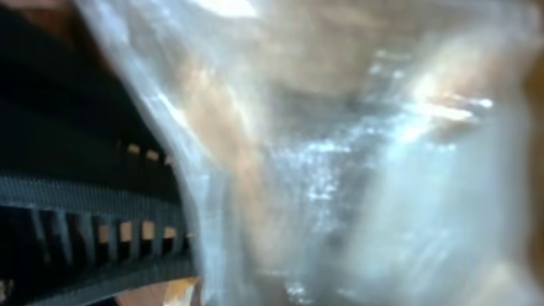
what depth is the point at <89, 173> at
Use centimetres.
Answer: 8.6cm
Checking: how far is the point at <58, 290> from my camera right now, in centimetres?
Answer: 9.9cm
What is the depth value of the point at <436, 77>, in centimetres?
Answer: 6.8cm
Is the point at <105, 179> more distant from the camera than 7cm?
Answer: yes
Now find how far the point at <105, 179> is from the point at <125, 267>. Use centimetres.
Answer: 2.5cm
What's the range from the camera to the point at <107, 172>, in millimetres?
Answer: 88mm
